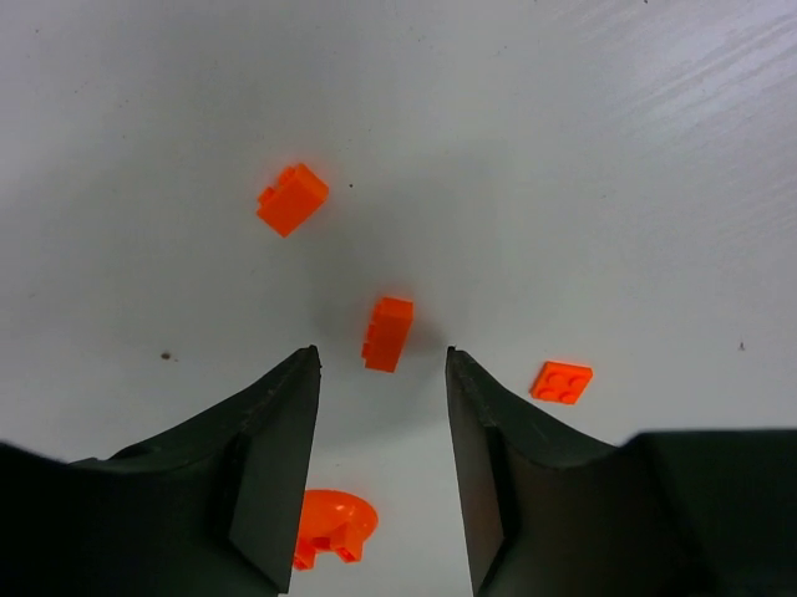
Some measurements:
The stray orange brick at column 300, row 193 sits 4.7in from the camera.
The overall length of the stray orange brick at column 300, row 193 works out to 0.7in.
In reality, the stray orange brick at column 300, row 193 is 0.4in wide.
